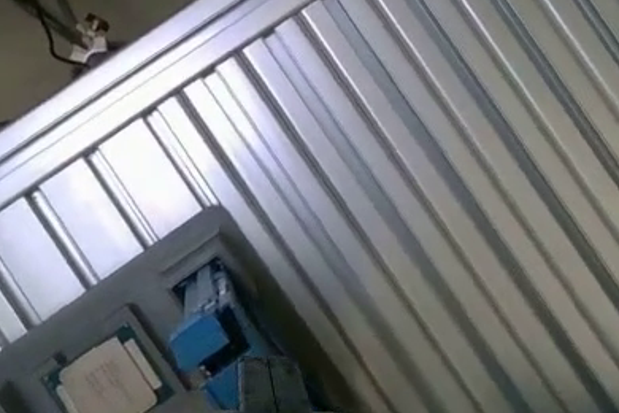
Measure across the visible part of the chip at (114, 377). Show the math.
Real size ≈ 5.0 cm
Opposite edges: (64, 408), (147, 358)
Size in pixels = √((147 − 64)² + (408 − 358)²) = 97 px
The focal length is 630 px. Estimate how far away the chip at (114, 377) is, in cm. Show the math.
Distance from the camera = focal length × real size / size in pixels = 630 × 5.0 / 97 = 32.5 cm
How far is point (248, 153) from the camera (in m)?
0.349
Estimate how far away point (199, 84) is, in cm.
35.1
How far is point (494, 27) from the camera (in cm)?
35.4
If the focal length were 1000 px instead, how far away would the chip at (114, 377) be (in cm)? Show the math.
Distance from the camera = focal length × real size / size in pixels = 1000 × 5.0 / 97 = 51.5 cm
